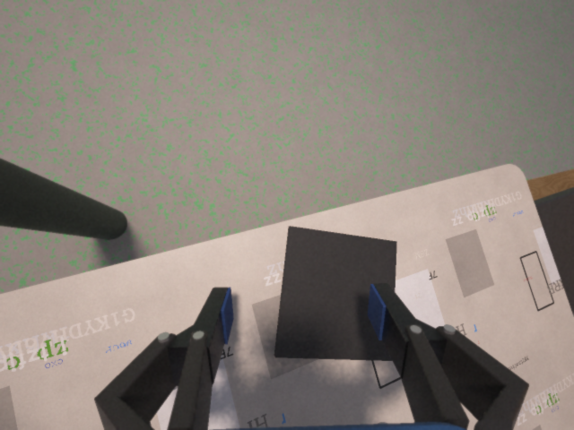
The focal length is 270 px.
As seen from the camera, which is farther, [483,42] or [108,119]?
[483,42]

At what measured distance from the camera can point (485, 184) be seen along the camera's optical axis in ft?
0.82

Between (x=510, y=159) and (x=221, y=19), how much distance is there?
1.32 meters

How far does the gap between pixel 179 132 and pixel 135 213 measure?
0.29 metres

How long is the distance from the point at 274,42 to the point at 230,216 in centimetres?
66.2

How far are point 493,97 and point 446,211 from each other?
137.7 cm

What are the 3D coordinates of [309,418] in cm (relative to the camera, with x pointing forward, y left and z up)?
(18.1, -1.5, -13.8)

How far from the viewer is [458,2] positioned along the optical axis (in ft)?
4.10

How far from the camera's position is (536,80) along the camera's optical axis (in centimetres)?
130.8

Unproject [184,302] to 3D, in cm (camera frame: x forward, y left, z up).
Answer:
(17.2, 6.6, -5.6)

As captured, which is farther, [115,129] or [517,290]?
[115,129]

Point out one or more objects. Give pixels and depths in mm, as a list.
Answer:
- tile [332, 295]: 193 mm

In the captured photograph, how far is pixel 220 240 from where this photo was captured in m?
0.18

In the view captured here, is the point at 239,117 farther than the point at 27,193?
Yes

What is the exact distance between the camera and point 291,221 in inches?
7.79

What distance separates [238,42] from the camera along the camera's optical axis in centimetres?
94.3

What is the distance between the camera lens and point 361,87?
104.6cm

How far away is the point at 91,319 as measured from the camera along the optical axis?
159 millimetres
